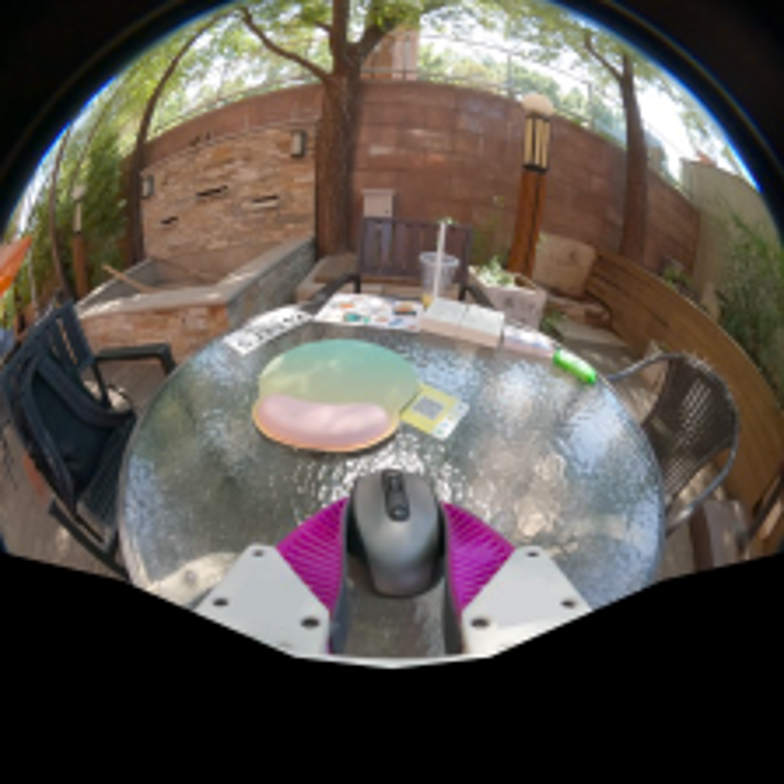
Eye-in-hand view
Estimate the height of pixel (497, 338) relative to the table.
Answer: 0.019m
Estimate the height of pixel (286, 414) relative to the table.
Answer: 0.021m
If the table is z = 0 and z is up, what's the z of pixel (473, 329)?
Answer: 0.023m
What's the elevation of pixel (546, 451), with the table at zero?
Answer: 0.000m
